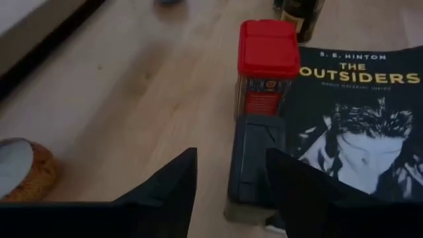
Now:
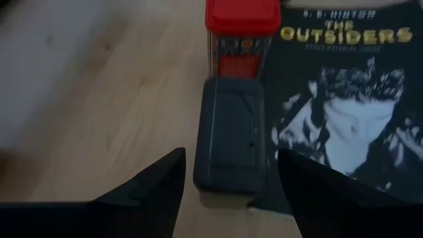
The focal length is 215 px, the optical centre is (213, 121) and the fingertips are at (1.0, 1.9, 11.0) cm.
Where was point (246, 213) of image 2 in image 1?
[265, 229]
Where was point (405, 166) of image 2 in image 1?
[413, 198]
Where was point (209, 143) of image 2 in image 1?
[240, 165]
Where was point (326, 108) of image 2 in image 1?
[339, 141]
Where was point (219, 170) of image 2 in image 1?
[247, 187]
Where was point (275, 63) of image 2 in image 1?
[294, 97]
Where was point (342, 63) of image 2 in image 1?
[355, 100]
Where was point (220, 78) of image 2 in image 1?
[247, 111]
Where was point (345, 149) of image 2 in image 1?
[356, 178]
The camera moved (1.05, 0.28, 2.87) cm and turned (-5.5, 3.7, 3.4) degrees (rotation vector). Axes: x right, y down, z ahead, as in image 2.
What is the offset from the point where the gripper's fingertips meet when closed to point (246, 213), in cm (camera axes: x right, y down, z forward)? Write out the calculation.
Match in image 1: (265, 229)
Lens distortion: small, but there's too little parallax to triangulate reliably
Depth by eye ≈ 15.9 cm
Right of the camera = (x - centre x) · depth / focal length = (246 - 213) · 15.9 / 215 = 2.4 cm
Down from the camera = (y - centre y) · depth / focal length = (213 - 121) · 15.9 / 215 = 6.8 cm
Offset = (right, down, depth) - fingertips = (2.4, 6.8, 15.9) - (1.0, 1.9, 11.0) = (1.4, 4.9, 4.9) cm
Is that point where the fingertips would close? no
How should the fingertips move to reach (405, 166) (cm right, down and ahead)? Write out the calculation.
Match in image 1: (413, 198)
Lens distortion: small
Without the rotation = (413, 198) rotated by (5.5, -3.7, -3.4) degrees = (387, 161)
Disparity in x = 387 - 405 = -18 px
Pixels from centre = 387 - 213 = 174 px
Depth = (focal length · move right - pixels from centre · move ahead) / disparity = (215 · 1.05 - 174 · 2.87) / (-18) = (225.75 - 499.38) / (-18) = -273.63 / (-18) = 15.2 cm
Right of the camera ≈ 13.8 cm
Down from the camera ≈ 3.2 cm
Offset = (right, down, depth) - fingertips = (13.8, 3.2, 15.2) - (1.0, 1.9, 11.0) = (12.8, 1.3, 4.2) cm
Is that point where the fingertips would close? no
